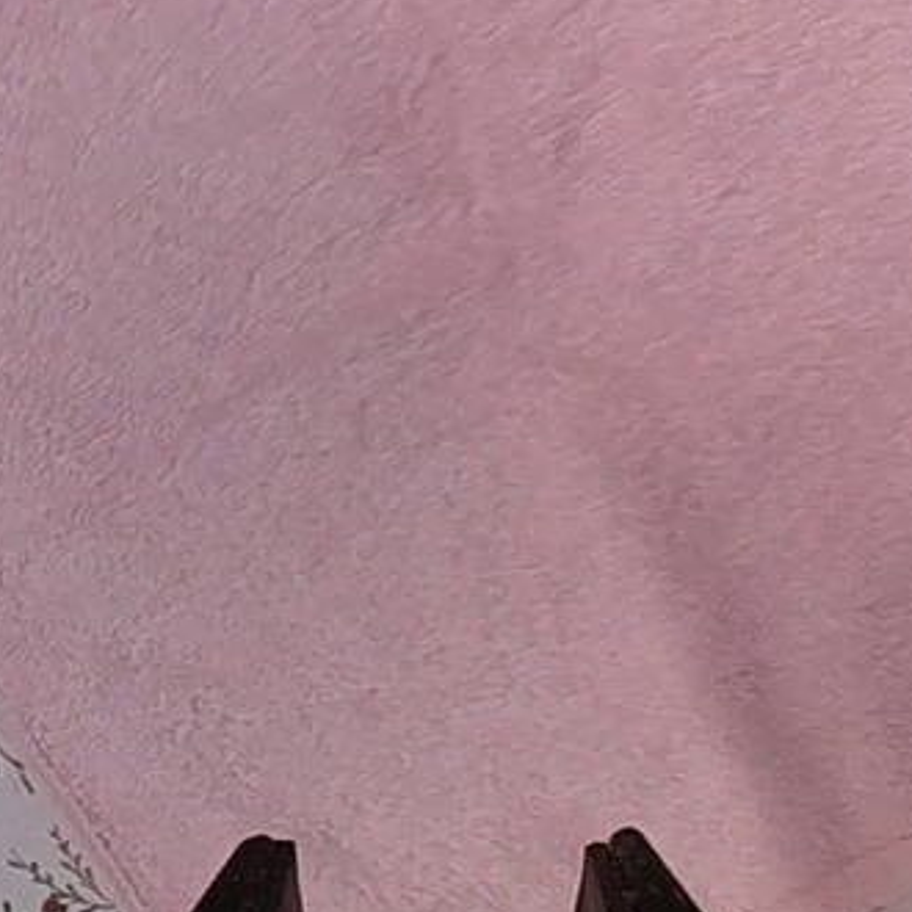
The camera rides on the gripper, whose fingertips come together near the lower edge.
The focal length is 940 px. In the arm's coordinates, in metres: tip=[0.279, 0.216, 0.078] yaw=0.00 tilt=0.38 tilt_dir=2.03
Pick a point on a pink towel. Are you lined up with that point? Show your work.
Pink towel: pixel (554, 288)
Spot straight below the gripper: (510, 635)
Offset right in the picture ≈ 0.008 m
Offset up in the picture ≈ 0.063 m
Picture right, in the arm's axes = (cos(yaw), sin(yaw)) = (cos(0.00), sin(0.00)) = (1.000, 0.000)
Picture up, in the arm's axes = (-sin(yaw), cos(yaw)) = (0.000, 1.000)
Move = offset right × picture right + offset up × picture up = 0.008 × (1.000, 0.000) + 0.063 × (0.000, 1.000) = (0.008, 0.063) m
Goal = tip + move = (0.279, 0.216) + (0.008, 0.063) = (0.287, 0.279) m
Distance to move = √(0.008² + 0.063²) = 0.064 m
Lined up (within 0.02 m)? 0.064 ≥ 0.02, so no
